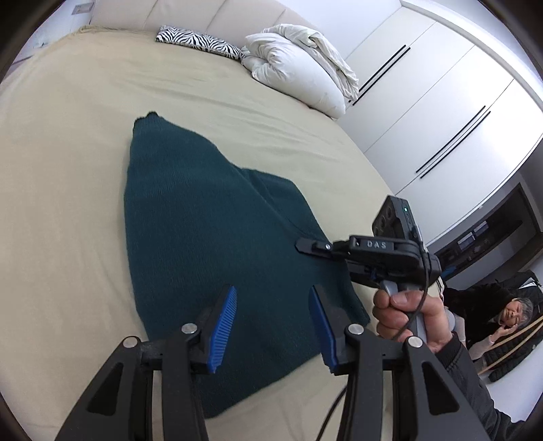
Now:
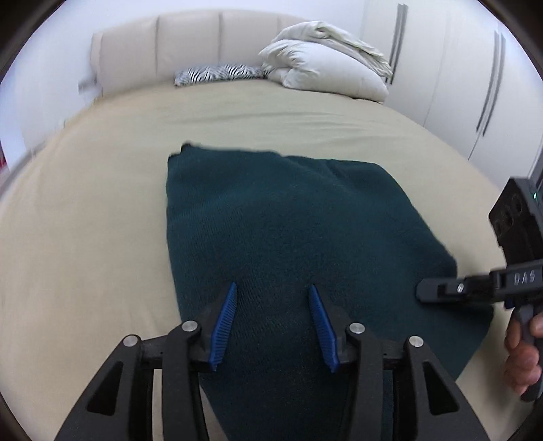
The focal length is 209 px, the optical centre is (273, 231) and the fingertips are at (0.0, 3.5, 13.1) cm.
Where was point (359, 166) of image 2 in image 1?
[277, 181]
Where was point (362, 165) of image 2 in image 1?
[279, 181]
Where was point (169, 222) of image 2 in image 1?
[128, 185]
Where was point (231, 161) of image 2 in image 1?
[186, 138]
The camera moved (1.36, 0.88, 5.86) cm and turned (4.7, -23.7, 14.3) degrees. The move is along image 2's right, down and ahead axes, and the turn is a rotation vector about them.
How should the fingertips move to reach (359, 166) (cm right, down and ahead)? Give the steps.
Match in image 1: (277, 181)
Lens distortion: too large to triangulate
Depth ≈ 24.9 cm
Right of the camera ≈ 11.4 cm
Down from the camera ≈ -8.6 cm
Offset = (right, down, depth) − fingertips = (11.4, -8.6, 24.9) − (0.0, 3.5, 13.1) = (11.4, -12.1, 11.8) cm
Would the fingertips close on that exact spot? no
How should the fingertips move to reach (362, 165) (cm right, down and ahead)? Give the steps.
Match in image 1: (279, 181)
Lens distortion: too large to triangulate
Depth ≈ 25.0 cm
Right of the camera ≈ 11.8 cm
Down from the camera ≈ -8.8 cm
Offset = (right, down, depth) − fingertips = (11.8, -8.8, 25.0) − (0.0, 3.5, 13.1) = (11.8, -12.3, 11.9) cm
Would the fingertips close on that exact spot? no
